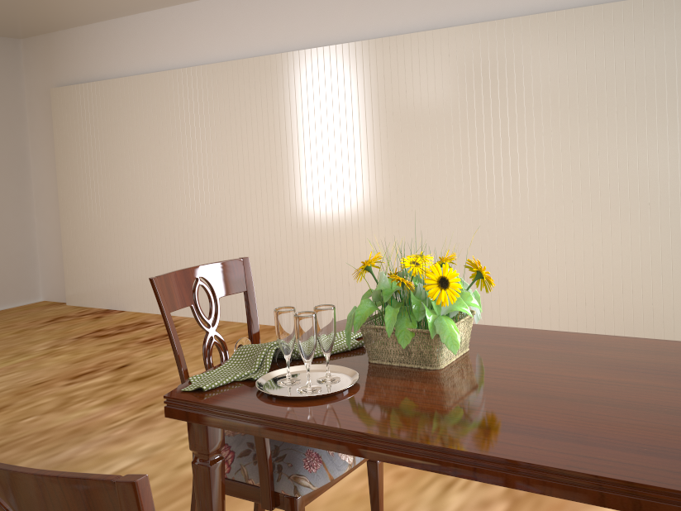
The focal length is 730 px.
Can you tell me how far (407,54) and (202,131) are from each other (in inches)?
71.3

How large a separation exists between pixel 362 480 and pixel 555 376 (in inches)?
60.8

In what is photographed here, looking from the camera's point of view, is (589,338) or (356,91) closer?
(589,338)

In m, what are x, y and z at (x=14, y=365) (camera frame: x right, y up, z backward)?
(-2.06, -0.69, -4.73)

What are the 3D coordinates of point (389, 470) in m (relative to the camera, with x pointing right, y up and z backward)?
(0.19, -0.81, -2.86)

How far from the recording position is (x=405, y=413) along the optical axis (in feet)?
4.12

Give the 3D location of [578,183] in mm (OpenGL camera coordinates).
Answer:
(1328, 400, -4046)

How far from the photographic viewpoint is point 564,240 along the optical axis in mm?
4137

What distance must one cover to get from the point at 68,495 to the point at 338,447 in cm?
63

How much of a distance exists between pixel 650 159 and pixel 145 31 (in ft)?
13.1

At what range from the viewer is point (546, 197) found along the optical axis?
415 centimetres

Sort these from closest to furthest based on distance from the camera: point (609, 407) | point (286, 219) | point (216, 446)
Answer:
point (609, 407) < point (216, 446) < point (286, 219)

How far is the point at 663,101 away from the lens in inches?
147

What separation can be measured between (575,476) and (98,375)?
3806 mm

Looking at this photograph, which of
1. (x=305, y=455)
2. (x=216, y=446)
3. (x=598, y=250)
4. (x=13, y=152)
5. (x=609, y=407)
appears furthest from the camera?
(x=13, y=152)

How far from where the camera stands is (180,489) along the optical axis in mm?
2812

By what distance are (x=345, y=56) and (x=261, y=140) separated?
91 centimetres

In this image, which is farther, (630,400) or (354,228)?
(354,228)

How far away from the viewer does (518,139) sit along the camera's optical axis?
4193mm

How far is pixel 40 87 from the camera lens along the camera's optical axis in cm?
662

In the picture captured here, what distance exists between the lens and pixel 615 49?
3825mm

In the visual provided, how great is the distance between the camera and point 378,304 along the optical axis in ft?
5.24

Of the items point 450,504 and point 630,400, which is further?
point 450,504
